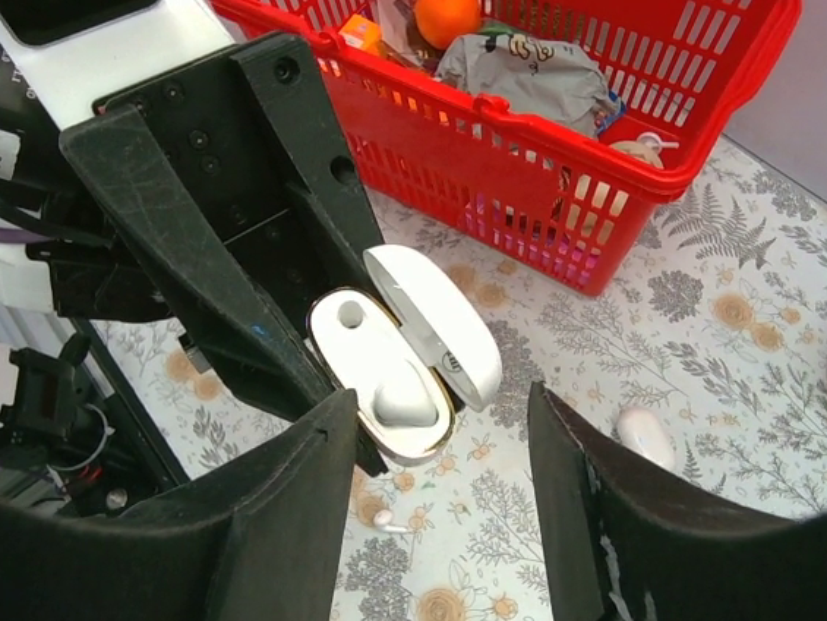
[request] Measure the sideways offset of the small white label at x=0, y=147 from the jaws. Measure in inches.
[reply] Left by 6.4 inches
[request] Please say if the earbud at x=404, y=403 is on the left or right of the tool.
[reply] Left
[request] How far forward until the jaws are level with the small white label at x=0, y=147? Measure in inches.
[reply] 4.0 inches
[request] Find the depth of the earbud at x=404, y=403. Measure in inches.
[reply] 6.0 inches
